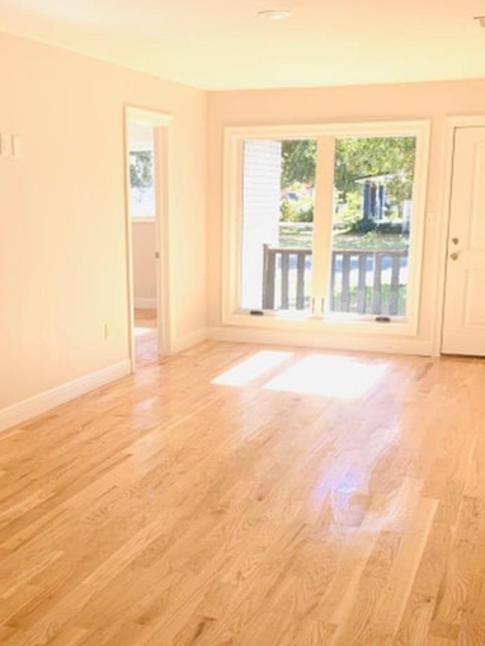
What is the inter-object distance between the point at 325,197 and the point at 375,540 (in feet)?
15.0

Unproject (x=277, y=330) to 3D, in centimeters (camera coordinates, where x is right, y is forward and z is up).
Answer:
(33, 765, -8)

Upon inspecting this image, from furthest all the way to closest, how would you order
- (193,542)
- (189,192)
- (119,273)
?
1. (189,192)
2. (119,273)
3. (193,542)

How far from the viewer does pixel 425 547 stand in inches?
129

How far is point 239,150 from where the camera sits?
25.0ft

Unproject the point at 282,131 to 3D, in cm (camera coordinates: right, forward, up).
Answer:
(35, 738, 172)

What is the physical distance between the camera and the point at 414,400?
561 cm

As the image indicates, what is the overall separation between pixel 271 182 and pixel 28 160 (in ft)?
10.5

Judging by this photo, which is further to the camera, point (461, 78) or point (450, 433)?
point (461, 78)

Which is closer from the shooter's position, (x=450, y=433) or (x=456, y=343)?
(x=450, y=433)

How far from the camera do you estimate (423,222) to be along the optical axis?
7.08 metres

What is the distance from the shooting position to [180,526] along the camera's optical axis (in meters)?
3.41

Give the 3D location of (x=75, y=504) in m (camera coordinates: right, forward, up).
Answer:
(-0.78, 3.62, -0.84)

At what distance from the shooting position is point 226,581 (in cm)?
293

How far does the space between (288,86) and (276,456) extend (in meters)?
4.00

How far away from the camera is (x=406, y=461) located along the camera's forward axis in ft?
14.2

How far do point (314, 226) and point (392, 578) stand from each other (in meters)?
4.85

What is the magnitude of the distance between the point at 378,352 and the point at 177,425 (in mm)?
2924

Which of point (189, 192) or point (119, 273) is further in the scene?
point (189, 192)

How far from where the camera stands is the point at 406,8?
4041mm

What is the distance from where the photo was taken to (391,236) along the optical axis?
7285 millimetres

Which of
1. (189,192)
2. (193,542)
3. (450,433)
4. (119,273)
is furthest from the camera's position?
(189,192)

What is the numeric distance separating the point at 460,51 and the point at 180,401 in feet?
9.58
